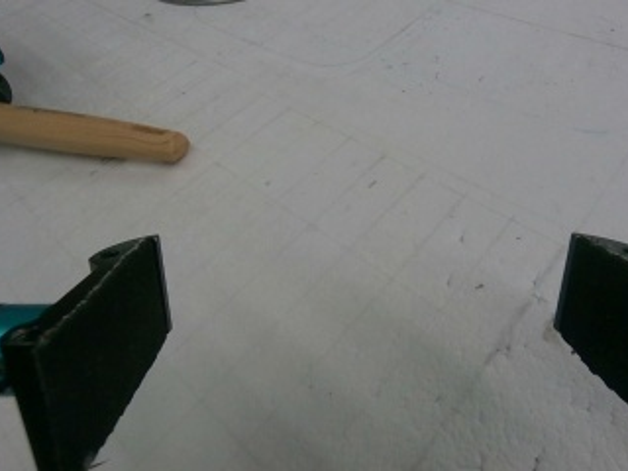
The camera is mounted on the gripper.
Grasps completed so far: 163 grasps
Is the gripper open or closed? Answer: The gripper is open.
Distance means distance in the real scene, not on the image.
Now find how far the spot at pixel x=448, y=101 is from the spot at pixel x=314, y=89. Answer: 6.4 centimetres
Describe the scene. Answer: A scuffed white surface with faint lines and marks fills most of the view. A rounded wooden rod or handle reaches in from the left, and a grey curved edge shows at the top. Two black gripper fingers are at the lower left and right, with something teal behind the left one.
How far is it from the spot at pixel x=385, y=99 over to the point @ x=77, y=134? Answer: 14.2 centimetres
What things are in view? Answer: A wooden rod or handle, two black gripper fingers, part of something teal, and the edge of a grey object on a white surface.
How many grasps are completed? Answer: 163 grasps
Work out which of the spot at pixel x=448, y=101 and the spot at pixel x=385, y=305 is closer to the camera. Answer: the spot at pixel x=385, y=305
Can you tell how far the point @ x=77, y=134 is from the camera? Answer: 19.1 centimetres
